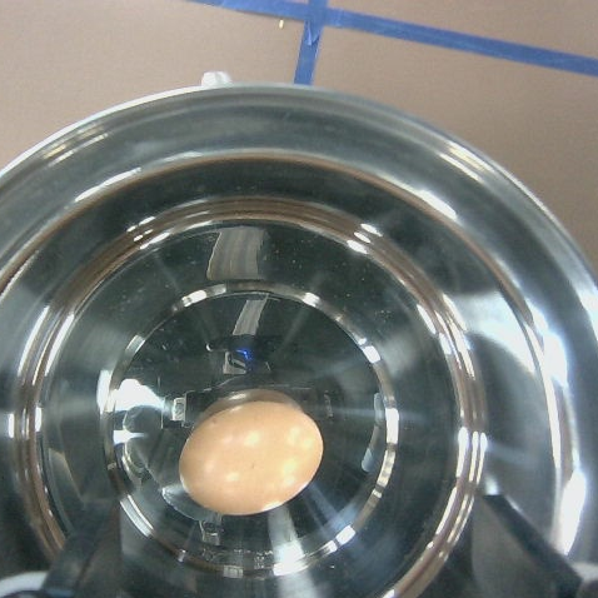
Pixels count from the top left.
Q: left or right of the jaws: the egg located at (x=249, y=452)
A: left
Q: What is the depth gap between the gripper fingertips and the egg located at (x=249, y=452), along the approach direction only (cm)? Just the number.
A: 6.9
